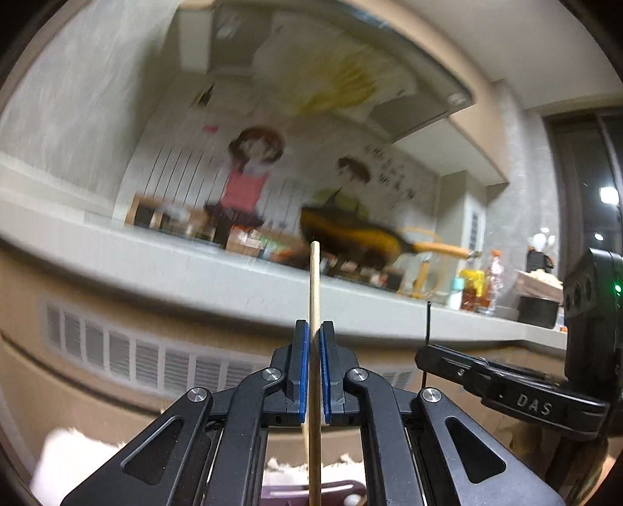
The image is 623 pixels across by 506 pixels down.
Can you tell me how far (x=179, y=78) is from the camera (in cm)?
63.3

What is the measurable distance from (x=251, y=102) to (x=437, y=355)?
3.209 ft

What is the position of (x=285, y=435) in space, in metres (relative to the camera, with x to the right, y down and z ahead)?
(-0.039, 0.251, 0.283)

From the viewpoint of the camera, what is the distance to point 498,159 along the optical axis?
2.673 feet

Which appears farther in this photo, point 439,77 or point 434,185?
point 434,185

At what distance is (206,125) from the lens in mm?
708

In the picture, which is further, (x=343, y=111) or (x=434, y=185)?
(x=434, y=185)

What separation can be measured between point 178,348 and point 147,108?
2.778 ft

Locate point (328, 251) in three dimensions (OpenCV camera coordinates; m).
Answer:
(0.036, -0.027, 0.563)

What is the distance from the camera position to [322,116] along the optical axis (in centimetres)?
86.5

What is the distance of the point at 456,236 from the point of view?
98.3cm

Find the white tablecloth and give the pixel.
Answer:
[74, 455]

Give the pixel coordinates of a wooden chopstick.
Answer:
[314, 295]

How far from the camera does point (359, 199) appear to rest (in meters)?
0.949

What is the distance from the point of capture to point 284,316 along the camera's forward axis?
0.789 ft

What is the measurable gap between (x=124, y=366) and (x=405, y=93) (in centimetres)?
101.4

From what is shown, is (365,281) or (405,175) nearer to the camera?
(365,281)

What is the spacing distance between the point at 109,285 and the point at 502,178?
1.440 meters

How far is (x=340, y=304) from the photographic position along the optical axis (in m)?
0.263
